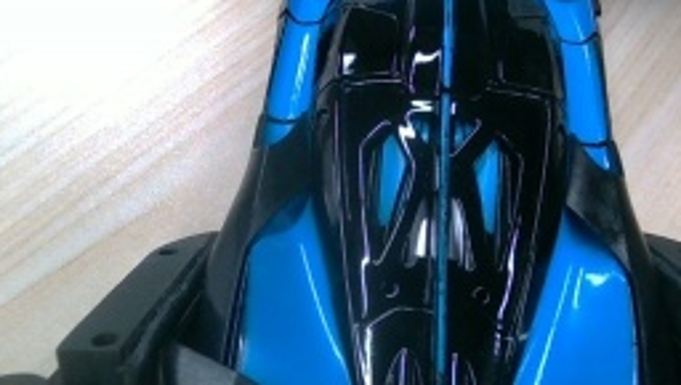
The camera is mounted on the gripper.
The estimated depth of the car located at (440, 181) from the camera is 7.4 centimeters.
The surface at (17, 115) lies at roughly 13.8 centimeters from the camera.
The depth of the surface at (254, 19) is 15.4 centimeters.
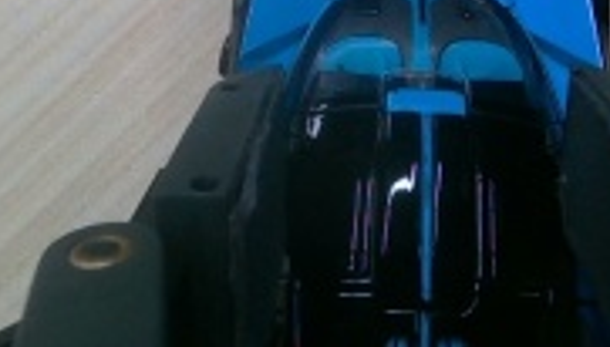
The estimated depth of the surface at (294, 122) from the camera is 9.7 centimeters.
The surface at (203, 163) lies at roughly 7.6 centimeters from the camera.
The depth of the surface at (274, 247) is 8.5 centimeters.
